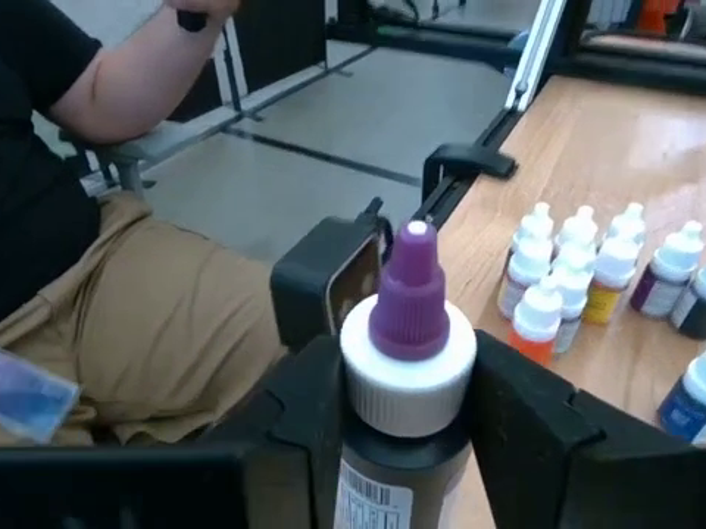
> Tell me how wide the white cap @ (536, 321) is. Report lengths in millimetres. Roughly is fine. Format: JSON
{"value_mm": 15}
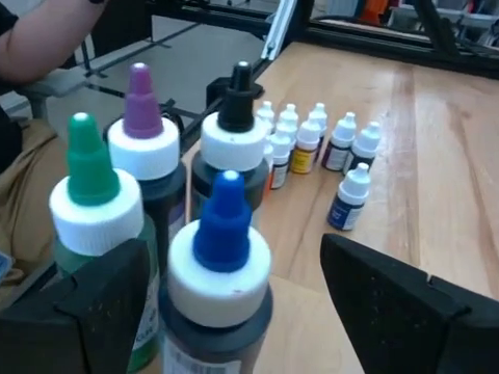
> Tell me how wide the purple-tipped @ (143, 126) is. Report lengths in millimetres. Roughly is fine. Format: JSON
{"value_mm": 11}
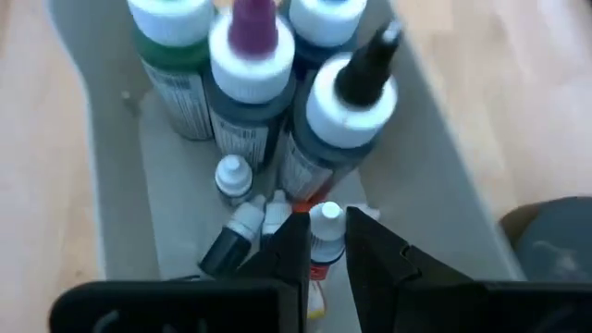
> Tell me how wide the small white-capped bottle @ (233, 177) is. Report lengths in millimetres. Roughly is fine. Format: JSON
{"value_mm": 17}
